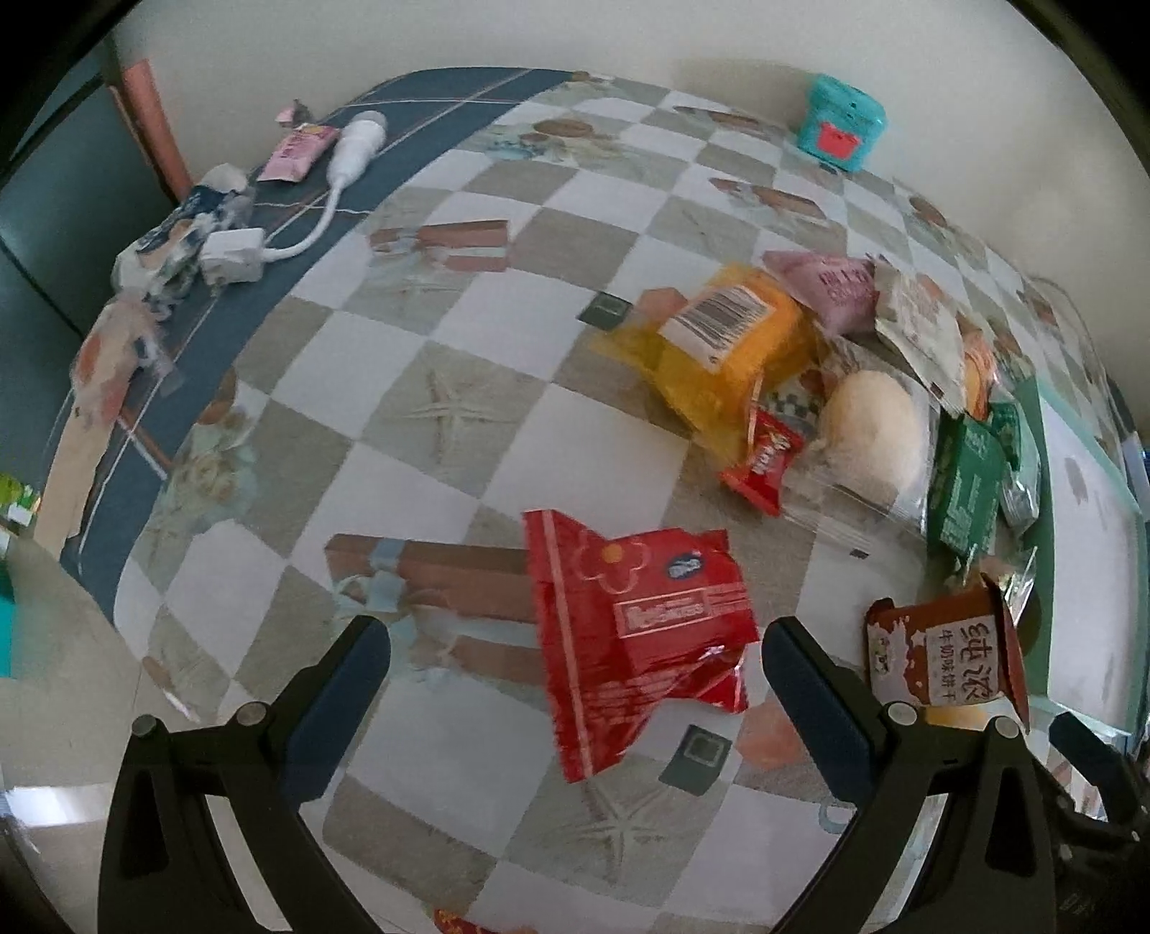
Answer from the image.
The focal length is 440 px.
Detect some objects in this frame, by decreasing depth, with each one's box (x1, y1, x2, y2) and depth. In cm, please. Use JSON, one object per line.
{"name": "pink snack packet", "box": [762, 251, 878, 335], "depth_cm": 17.9}
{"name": "red snack packet", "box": [719, 407, 804, 517], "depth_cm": 16.5}
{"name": "yellow snack packet", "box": [597, 264, 814, 463], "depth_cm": 14.4}
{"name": "clear plastic wrapper", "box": [785, 336, 939, 535], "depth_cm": 14.4}
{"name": "red snack packet", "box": [524, 510, 758, 782], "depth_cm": 10.9}

